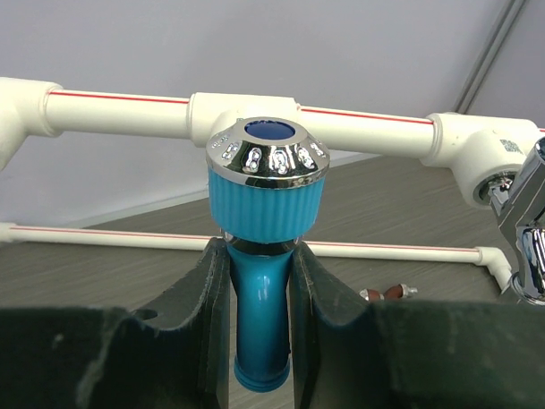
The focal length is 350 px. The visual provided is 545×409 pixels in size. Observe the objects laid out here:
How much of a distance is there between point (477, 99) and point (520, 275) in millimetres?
845

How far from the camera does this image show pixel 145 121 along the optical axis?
210 mm

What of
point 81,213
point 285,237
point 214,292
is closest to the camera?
point 214,292

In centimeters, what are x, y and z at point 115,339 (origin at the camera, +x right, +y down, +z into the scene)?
(-1.7, 1.5, 3.7)

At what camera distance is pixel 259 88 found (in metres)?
0.63

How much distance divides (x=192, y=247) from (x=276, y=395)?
266 mm

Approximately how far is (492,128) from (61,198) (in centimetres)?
65.1

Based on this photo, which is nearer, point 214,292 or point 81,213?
point 214,292

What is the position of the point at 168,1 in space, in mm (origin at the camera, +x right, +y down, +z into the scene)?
(-143, -279, 478)

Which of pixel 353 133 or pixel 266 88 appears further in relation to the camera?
pixel 266 88

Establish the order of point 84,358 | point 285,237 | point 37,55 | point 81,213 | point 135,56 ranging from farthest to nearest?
point 81,213, point 135,56, point 37,55, point 285,237, point 84,358

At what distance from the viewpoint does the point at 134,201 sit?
68.5cm

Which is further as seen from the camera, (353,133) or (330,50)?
(330,50)

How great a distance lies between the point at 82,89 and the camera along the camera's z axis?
50.9 cm

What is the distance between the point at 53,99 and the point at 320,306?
0.687 ft

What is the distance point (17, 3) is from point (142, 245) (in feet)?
1.22

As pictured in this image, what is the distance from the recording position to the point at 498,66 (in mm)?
800

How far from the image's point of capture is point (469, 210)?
2.433 feet

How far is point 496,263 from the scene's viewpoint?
610 mm

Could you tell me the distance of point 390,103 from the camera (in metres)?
0.80

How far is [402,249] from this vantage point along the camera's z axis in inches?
24.52

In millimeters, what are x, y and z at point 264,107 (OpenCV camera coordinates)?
(-5, -57, 206)

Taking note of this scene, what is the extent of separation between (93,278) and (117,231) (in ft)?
0.34
